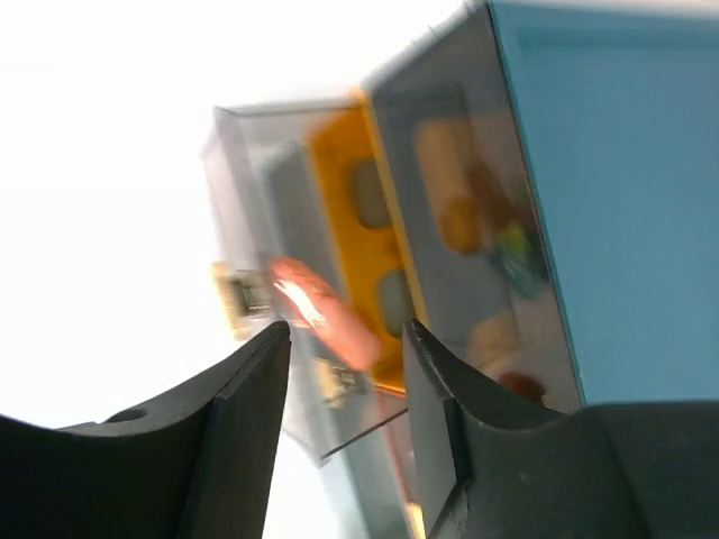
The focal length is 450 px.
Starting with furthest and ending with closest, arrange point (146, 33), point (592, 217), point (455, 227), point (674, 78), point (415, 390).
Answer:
point (146, 33) > point (674, 78) > point (455, 227) > point (592, 217) > point (415, 390)

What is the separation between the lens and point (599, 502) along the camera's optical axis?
3.3 cm

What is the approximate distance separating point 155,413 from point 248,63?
1.097 ft

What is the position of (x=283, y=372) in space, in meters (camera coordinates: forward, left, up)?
(0.135, 0.024, -0.030)

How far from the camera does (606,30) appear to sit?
18.6 centimetres

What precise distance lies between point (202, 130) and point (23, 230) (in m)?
0.132

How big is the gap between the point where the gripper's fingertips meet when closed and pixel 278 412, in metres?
0.037

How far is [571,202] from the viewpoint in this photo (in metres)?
0.165

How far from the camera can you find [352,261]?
0.281 m

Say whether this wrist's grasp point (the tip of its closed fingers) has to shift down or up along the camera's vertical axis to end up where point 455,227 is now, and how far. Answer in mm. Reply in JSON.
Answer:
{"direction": "up", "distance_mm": 39}

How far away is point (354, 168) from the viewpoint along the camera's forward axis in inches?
11.25

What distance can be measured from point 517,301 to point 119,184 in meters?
0.262

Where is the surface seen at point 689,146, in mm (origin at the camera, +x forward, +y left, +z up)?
(219, -164, 63)

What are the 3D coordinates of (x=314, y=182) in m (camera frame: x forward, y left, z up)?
(0.281, 0.030, 0.057)

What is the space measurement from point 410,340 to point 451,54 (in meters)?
0.113

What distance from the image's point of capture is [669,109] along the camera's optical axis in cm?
21.2

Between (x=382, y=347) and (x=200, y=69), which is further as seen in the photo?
(x=200, y=69)

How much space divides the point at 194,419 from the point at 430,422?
45 mm

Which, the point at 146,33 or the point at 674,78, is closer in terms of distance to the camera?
the point at 674,78

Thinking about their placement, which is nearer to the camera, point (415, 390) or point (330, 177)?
point (415, 390)

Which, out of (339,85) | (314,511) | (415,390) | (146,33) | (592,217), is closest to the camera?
(415,390)

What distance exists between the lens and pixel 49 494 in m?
0.041

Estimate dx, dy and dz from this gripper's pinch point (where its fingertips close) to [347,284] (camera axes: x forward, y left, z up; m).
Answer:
(0.129, 0.004, 0.012)

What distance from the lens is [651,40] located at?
206 mm

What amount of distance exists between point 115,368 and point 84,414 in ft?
0.104

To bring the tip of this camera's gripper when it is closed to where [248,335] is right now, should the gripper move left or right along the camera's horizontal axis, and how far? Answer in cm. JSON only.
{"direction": "left", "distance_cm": 4.8}

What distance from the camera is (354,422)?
1.085 feet
